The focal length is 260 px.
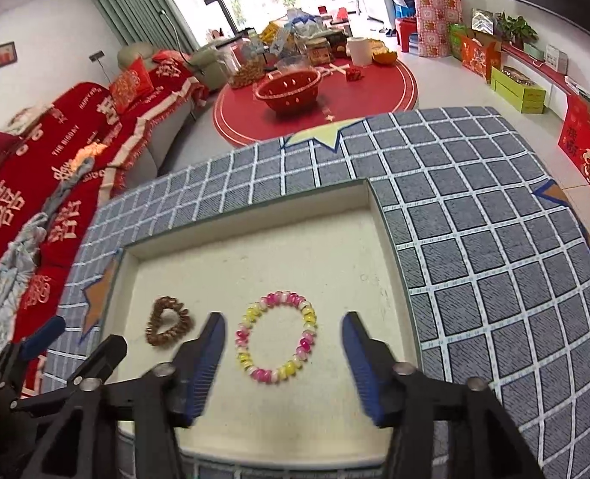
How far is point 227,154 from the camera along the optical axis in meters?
0.380

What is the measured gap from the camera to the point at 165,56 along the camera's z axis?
5.945 feet

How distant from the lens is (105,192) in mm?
907

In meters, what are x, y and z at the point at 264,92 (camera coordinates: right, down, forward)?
(-0.079, -0.406, 0.643)

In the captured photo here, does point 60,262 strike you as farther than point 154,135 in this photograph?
No

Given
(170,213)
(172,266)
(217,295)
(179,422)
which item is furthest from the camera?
(170,213)

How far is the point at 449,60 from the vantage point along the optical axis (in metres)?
1.558

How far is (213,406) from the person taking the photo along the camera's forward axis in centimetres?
17.2

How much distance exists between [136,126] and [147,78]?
0.732 metres

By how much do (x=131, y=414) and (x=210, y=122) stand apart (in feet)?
6.945

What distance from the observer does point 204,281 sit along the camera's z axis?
0.246 meters

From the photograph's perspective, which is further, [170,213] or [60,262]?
[60,262]

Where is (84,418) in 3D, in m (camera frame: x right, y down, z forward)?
(-0.060, 0.051, 0.043)

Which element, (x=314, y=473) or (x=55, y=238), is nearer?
(x=314, y=473)

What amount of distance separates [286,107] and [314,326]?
58.0 centimetres

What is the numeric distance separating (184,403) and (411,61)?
7.908 ft

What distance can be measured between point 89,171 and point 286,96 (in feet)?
3.323

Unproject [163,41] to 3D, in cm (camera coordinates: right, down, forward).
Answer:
(-146.6, -232.5, 211.0)

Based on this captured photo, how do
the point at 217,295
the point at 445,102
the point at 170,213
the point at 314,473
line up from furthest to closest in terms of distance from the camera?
the point at 445,102 > the point at 170,213 > the point at 217,295 > the point at 314,473

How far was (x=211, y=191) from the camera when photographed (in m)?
0.336

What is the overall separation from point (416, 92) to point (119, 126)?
62.85 inches

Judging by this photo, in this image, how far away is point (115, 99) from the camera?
1531 millimetres

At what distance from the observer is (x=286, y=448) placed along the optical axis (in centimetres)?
14.2
